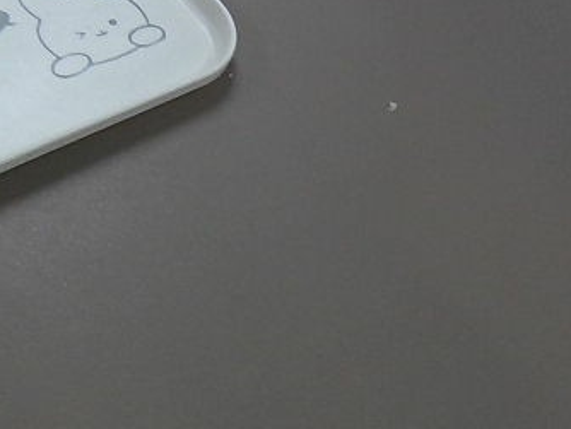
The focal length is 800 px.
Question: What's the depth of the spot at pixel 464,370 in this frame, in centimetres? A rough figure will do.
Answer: Roughly 33 cm from the viewpoint.

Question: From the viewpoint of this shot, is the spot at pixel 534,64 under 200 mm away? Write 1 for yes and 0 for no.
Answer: 0

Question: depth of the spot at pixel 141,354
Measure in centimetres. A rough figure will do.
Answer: Close to 30 cm.

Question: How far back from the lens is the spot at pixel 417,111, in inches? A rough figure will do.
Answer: 16 in from the camera.

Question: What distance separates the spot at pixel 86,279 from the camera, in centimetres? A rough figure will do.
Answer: About 31 cm.

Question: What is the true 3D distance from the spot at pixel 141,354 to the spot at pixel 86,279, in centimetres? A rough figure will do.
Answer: roughly 4 cm

